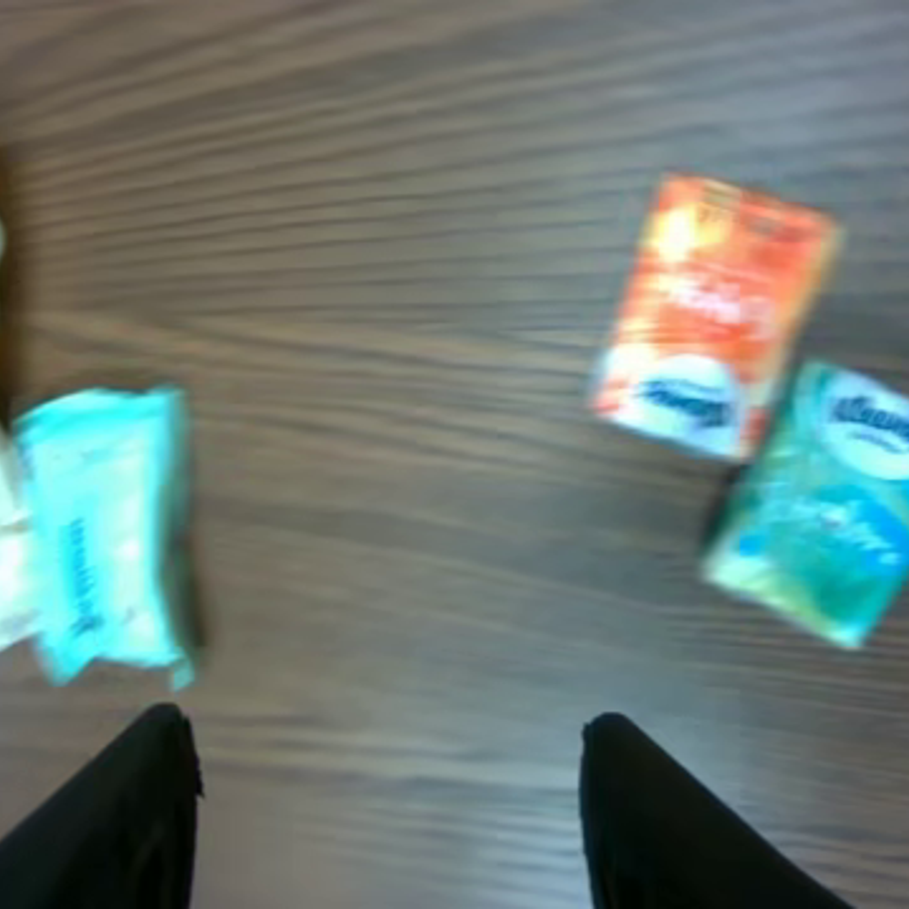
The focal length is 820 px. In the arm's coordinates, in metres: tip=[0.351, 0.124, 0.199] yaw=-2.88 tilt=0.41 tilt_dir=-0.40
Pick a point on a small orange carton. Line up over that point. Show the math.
Small orange carton: at (733, 261)
Where the gripper would land: (601, 450)
Gap right in the image ~ 0.037 m
Gap up in the image ~ 0.062 m
Image right, in the arm's axes = (cos(yaw), sin(yaw)) = (cos(-2.88), sin(-2.88)) = (-0.966, -0.259)
Image up, in the arm's axes = (-sin(yaw), cos(yaw)) = (0.259, -0.966)
Move = gap right * image right + gap up * image up = 0.037 * (-0.966, -0.259) + 0.062 * (0.259, -0.966) = (-0.020, -0.069) m
Target = tip + move = (0.351, 0.124) + (-0.020, -0.069) = (0.331, 0.055) m
Distance to move = sqrt((-0.020)**2 + (-0.069)**2) = 0.072 m
Lined up before moving (within 0.02 m)? 0.072 >= 0.02, so no
